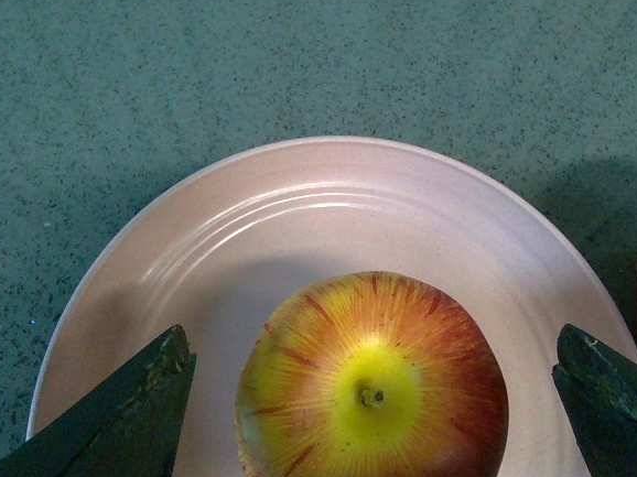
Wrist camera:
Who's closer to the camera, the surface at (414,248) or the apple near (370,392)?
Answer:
apple near (370,392)
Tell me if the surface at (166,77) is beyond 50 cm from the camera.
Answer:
no
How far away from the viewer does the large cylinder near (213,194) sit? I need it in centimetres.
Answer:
not visible
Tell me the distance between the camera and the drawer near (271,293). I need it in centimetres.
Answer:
no drawer in view
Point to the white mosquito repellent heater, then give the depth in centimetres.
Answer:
not in view
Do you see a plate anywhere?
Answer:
yes
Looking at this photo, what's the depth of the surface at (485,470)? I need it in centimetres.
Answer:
9.6
